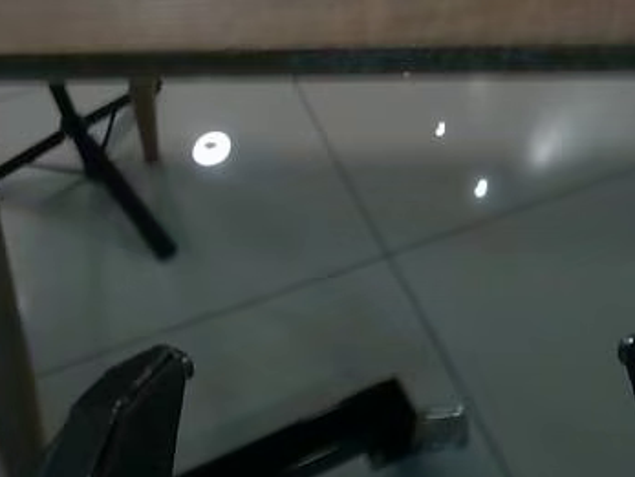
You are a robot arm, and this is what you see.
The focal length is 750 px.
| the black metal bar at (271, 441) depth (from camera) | 770 mm |
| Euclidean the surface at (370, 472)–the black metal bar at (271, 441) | 153 mm |
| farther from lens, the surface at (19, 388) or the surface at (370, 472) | The surface at (370, 472) |
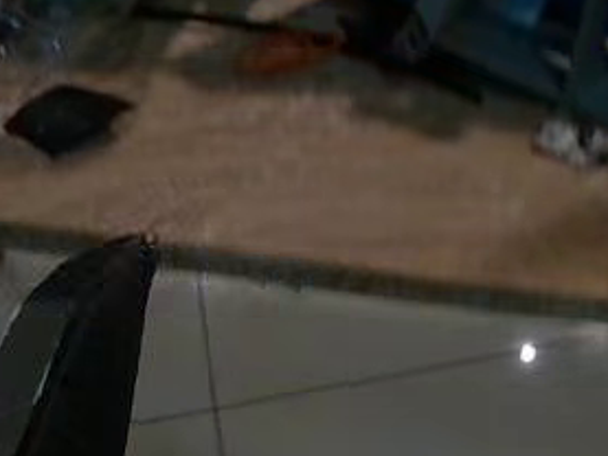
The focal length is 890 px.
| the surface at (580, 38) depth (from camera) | 202 mm |
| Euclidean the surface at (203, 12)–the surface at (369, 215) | 97 mm |
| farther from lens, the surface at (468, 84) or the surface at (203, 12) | The surface at (203, 12) |
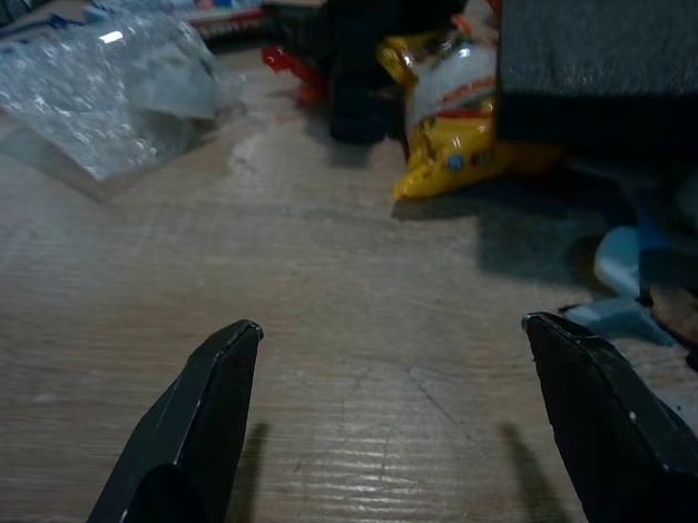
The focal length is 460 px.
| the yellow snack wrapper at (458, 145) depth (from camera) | 186 mm |
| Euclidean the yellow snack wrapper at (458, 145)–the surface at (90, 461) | 166 mm |
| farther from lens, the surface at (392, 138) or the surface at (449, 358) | The surface at (392, 138) |
